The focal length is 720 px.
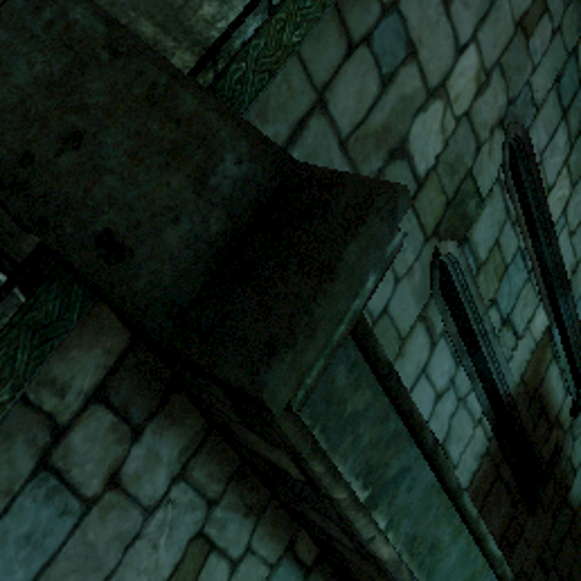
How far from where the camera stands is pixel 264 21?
7.92 ft

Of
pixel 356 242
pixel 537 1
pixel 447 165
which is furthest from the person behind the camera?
pixel 537 1

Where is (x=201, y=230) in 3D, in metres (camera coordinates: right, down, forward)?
(-0.26, -0.18, 2.10)

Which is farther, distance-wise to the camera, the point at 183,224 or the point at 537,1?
the point at 537,1

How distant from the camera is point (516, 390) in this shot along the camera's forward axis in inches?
226

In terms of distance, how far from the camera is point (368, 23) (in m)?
3.21

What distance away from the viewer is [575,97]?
209 inches

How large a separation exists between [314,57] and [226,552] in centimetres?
221

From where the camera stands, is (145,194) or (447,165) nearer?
(145,194)

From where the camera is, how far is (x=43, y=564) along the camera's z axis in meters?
2.66

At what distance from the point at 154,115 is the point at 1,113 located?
457 mm

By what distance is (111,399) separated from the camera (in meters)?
2.66

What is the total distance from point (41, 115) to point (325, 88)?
148 cm

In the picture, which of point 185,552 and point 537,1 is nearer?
point 185,552

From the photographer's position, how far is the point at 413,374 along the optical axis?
4.46 meters

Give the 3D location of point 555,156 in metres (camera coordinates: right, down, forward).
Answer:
(1.79, -0.98, 5.29)

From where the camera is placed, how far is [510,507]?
6254 millimetres

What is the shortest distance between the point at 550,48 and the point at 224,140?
3.42 m

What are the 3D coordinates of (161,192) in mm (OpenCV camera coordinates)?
(-381, -290, 2075)

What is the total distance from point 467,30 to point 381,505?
2412 mm

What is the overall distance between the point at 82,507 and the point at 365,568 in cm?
139

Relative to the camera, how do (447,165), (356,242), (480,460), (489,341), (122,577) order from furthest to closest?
(480,460) > (489,341) > (447,165) > (122,577) > (356,242)

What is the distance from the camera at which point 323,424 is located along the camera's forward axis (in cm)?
273
